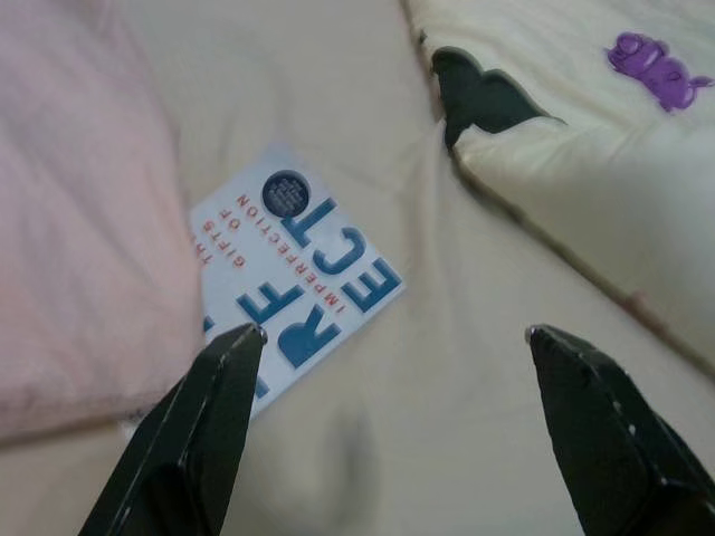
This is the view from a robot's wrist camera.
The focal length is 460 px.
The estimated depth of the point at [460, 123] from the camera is 0.417 metres.
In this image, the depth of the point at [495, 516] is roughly 0.262 metres.
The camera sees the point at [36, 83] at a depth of 0.239 metres.
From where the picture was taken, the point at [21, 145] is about 0.213 metres away.
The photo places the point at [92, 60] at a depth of 0.282 metres.
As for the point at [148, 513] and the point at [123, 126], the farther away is the point at [123, 126].
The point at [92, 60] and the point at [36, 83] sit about 0.053 metres from each other.
